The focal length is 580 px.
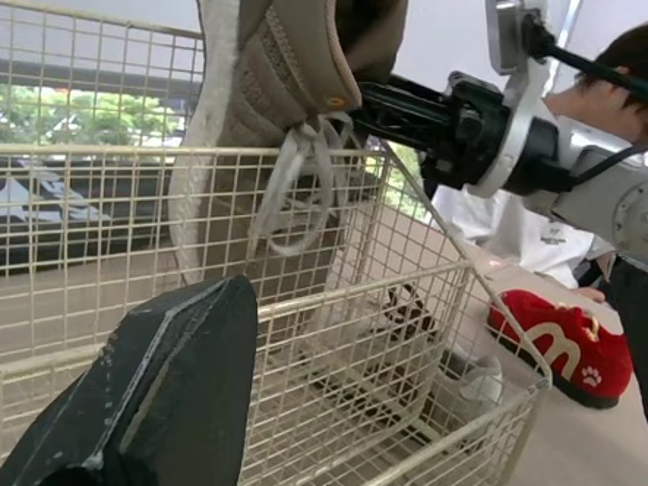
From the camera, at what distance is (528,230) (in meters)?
1.042

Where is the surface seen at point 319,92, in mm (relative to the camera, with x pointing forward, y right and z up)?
(252, -1, 65)

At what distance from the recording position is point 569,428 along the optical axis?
427 millimetres

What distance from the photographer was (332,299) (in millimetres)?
235

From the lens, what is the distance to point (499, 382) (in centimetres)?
36.6

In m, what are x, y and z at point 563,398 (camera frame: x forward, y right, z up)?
(0.472, 0.204, -0.132)

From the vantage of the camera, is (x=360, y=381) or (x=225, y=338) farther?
(x=360, y=381)

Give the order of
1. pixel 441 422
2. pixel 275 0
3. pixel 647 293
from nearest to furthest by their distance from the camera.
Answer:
pixel 647 293 → pixel 275 0 → pixel 441 422

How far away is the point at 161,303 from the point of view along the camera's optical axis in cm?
8.1

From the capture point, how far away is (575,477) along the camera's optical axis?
1.212ft

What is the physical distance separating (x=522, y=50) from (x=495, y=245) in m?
0.791

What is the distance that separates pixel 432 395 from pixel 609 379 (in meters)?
0.188

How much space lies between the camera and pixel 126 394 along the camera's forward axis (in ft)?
0.204

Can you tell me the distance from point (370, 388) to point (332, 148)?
0.600 ft

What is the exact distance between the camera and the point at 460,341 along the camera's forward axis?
52.7cm

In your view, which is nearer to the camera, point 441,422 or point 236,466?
point 236,466

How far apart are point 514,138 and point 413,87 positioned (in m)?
0.060

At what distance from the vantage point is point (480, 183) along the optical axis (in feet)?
1.042

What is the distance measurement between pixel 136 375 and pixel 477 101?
0.902ft

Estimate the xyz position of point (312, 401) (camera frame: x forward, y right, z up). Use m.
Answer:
(0.379, -0.007, -0.104)

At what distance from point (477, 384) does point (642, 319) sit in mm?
284

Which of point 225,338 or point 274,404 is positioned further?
point 274,404

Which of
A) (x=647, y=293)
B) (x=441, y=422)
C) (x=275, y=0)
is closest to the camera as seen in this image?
(x=647, y=293)
